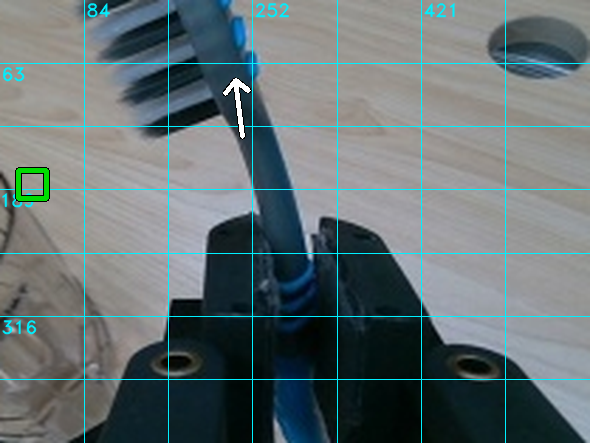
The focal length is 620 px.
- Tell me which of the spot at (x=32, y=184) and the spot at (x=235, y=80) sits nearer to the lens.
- the spot at (x=235, y=80)
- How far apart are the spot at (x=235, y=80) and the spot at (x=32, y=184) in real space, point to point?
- 27.8 cm
